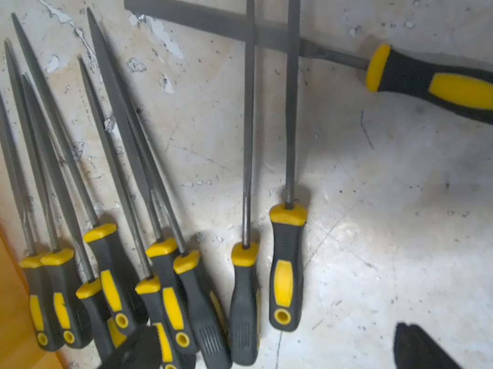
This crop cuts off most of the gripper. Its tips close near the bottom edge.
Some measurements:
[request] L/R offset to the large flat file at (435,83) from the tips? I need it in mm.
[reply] right 56
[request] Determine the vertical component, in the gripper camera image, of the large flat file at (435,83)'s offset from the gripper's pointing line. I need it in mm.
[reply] up 64
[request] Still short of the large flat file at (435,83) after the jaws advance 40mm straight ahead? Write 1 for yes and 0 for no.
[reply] 1
